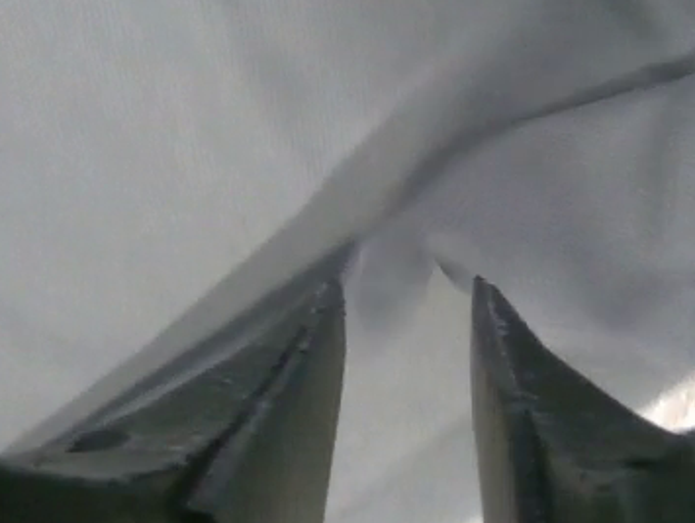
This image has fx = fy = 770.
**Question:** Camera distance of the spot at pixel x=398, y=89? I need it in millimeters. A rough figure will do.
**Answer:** The spot at pixel x=398, y=89 is at a depth of 183mm.

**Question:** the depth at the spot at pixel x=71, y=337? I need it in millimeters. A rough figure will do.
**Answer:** As far as I can tell, the spot at pixel x=71, y=337 is 225mm from the camera.

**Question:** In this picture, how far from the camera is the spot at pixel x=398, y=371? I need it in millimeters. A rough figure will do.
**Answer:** Looking through the camera, the spot at pixel x=398, y=371 is about 222mm away.

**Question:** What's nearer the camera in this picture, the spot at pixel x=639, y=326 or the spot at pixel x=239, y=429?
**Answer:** Out of the spot at pixel x=639, y=326 and the spot at pixel x=239, y=429, closest to the camera is the spot at pixel x=239, y=429.

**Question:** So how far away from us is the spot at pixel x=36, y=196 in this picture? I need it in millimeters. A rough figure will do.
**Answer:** The camera sees the spot at pixel x=36, y=196 at a depth of 205mm.

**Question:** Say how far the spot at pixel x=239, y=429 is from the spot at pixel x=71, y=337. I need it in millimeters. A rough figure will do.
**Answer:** The direct distance between the spot at pixel x=239, y=429 and the spot at pixel x=71, y=337 works out to 157mm.

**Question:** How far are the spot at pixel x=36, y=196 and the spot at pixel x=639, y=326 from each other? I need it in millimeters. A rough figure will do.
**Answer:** In the real scene, the spot at pixel x=36, y=196 and the spot at pixel x=639, y=326 are separated by 164mm, point to point.

